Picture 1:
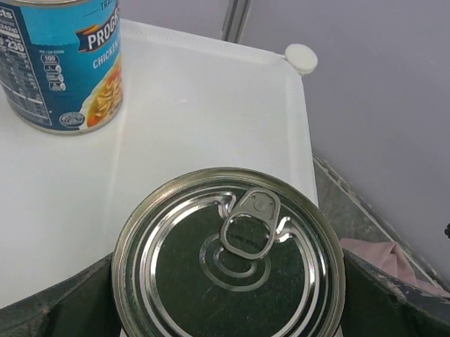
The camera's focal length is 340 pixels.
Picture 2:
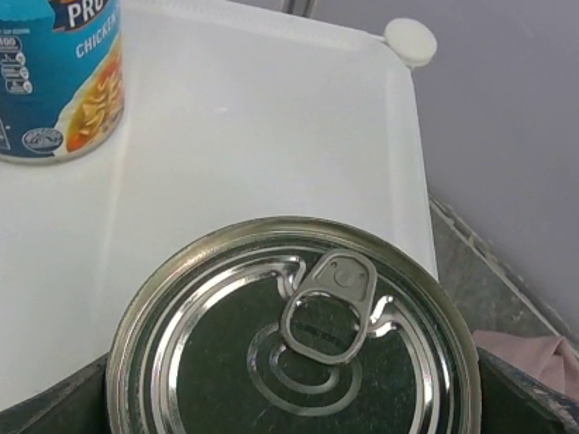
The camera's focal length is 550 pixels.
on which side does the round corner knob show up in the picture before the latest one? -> Right.
